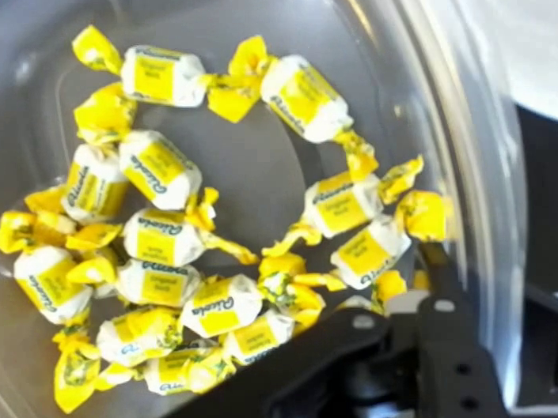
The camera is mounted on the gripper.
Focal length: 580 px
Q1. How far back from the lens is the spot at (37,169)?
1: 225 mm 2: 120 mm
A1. 1: 225 mm

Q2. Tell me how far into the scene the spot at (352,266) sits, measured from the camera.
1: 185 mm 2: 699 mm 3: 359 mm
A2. 1: 185 mm

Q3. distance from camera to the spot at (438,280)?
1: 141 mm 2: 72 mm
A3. 1: 141 mm

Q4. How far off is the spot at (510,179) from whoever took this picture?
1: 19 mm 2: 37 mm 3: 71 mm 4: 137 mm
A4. 4: 137 mm

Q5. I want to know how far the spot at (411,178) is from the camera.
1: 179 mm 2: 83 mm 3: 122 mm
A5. 1: 179 mm

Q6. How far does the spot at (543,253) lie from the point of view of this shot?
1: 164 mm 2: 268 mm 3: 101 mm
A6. 2: 268 mm

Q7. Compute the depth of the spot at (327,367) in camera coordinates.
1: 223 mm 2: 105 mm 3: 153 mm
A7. 2: 105 mm

